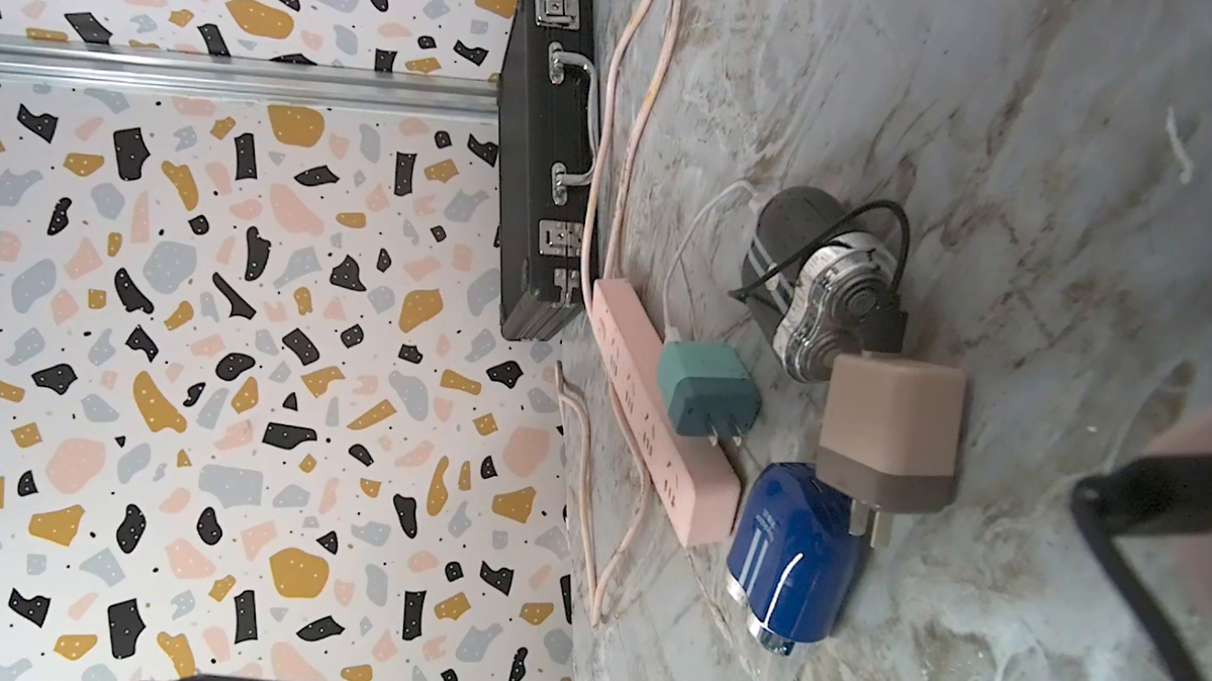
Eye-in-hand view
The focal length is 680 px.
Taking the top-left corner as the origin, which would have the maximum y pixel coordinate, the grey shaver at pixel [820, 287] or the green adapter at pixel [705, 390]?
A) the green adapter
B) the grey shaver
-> A)
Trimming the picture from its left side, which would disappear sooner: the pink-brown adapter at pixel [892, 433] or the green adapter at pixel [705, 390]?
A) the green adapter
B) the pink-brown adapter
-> A)
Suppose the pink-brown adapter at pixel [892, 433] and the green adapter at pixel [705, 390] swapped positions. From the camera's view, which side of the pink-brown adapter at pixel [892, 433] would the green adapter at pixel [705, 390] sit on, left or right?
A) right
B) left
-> A)
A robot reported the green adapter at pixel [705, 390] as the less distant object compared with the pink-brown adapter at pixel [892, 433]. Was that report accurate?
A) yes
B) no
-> B)
